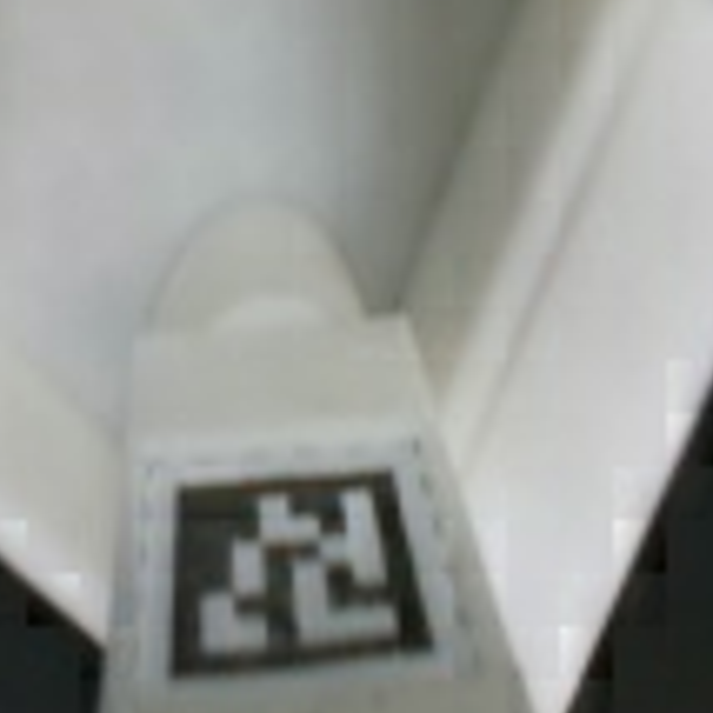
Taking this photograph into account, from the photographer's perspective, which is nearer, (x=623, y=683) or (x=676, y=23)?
(x=676, y=23)

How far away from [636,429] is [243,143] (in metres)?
0.05

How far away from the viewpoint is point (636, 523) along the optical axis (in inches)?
5.05

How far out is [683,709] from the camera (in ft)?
0.56

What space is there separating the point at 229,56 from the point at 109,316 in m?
0.03

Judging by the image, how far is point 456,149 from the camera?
0.477 feet

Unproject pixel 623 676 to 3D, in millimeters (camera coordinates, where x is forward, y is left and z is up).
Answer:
(167, -40, -28)

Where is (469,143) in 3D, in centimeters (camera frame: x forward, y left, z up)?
(14.3, -1.5, 1.6)

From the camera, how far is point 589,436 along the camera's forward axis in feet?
0.41

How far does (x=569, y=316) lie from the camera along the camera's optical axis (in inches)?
4.84

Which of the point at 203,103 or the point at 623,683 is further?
the point at 623,683

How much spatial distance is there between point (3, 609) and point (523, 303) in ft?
0.26

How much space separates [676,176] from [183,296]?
6.0cm

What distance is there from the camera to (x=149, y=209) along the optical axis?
14.1 centimetres

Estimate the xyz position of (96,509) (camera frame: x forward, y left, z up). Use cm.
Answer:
(13.0, 3.3, -1.1)

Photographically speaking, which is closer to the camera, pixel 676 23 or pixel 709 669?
pixel 676 23

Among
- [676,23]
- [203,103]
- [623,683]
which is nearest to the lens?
[676,23]

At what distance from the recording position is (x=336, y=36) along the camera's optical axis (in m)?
0.14

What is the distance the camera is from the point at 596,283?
12.3 centimetres

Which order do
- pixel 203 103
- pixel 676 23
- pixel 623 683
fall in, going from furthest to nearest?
pixel 623 683 > pixel 203 103 > pixel 676 23

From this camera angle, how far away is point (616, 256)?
12.2 cm
